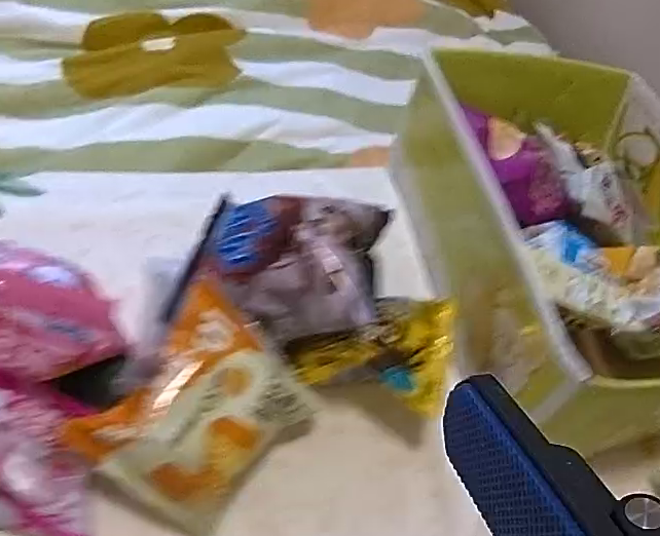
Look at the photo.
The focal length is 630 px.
Operator: Could you tell me how far apart the spot located at (309, 261) and the orange-and-green packet located at (215, 422) really are? Report lengths in millimetres. Number only.
Robot: 103
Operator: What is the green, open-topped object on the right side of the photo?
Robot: It is a box holding assorted packets.
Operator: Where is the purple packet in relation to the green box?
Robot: The purple packet is inside the green box.
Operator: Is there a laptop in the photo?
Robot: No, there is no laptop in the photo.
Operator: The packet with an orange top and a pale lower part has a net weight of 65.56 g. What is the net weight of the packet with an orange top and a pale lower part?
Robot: 65.56 g
